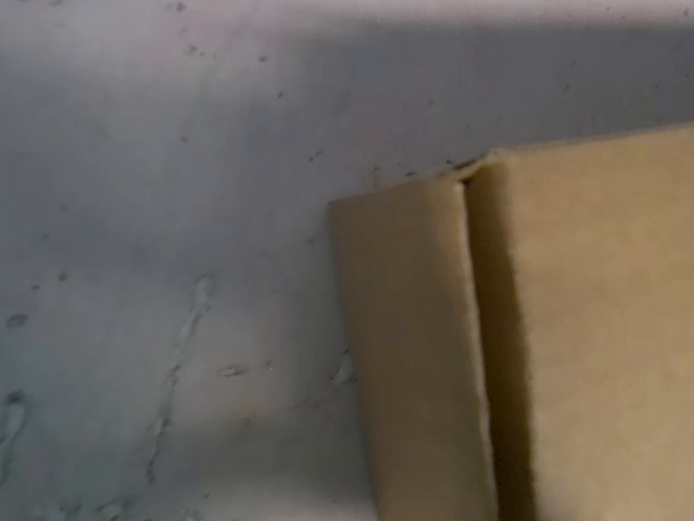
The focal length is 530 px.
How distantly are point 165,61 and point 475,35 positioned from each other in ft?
0.248

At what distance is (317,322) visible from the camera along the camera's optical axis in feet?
0.400

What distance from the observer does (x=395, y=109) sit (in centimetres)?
12.8

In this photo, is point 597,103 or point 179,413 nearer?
point 179,413

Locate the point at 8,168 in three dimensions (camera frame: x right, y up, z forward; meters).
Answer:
(-0.060, 0.015, 0.101)

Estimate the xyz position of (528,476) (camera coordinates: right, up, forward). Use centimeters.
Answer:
(2.9, -3.2, 8.0)

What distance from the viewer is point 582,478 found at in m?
0.084

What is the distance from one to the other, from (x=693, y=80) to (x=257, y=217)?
0.493ft

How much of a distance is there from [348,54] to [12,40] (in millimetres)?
64

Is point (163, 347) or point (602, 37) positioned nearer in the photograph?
point (163, 347)

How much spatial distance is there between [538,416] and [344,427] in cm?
5.6

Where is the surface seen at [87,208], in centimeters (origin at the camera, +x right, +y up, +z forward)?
(-4.9, 0.9, 10.5)

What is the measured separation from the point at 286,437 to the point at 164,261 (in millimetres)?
45

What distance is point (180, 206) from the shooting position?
0.111m

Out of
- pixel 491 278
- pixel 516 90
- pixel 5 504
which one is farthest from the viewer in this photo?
pixel 516 90

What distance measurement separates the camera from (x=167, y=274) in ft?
0.362

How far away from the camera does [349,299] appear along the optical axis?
4.73 inches

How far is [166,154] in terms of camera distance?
0.110 meters

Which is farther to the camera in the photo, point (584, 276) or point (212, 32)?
point (212, 32)

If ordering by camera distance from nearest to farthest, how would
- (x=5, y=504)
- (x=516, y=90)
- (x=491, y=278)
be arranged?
(x=491, y=278) → (x=5, y=504) → (x=516, y=90)

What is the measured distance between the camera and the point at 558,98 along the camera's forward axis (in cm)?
14.7

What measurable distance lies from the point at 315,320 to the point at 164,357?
0.107 feet

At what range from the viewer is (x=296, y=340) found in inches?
4.73
